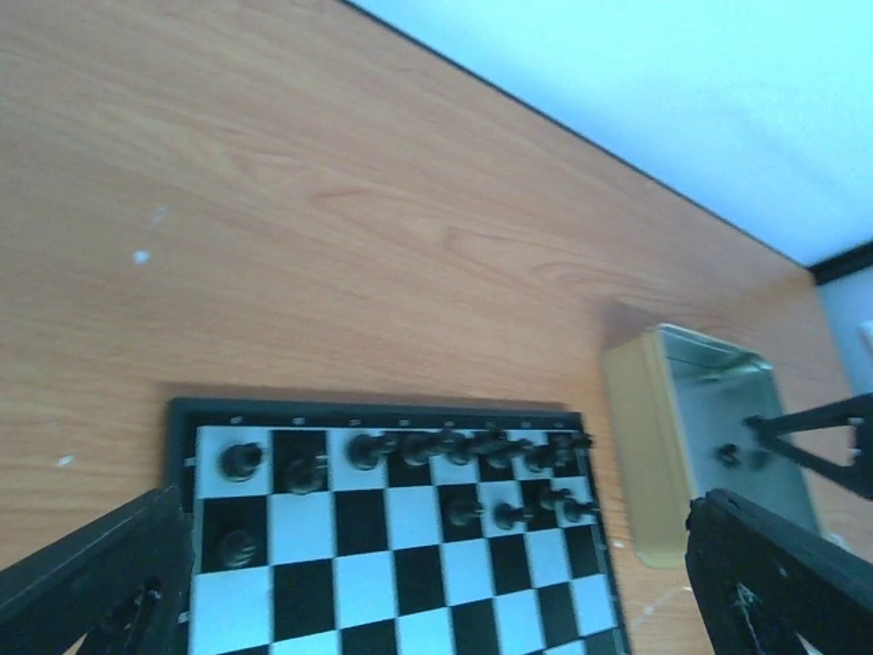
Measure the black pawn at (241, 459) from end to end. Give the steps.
True span ≈ 1.7 cm
Edge pixels: (241, 444), (241, 481)
Span in pixels = 481 - 444 = 37 px
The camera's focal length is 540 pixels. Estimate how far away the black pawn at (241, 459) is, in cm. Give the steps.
Depth = focal length × true span / span in pixels = 540 × 1.7 / 37 = 24.8 cm
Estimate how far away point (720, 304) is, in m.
0.623
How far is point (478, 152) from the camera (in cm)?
47.4
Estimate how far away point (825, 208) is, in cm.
73.6
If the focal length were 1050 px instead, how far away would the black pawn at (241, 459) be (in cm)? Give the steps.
Depth = focal length × true span / span in pixels = 1050 × 1.7 / 37 = 48.2 cm
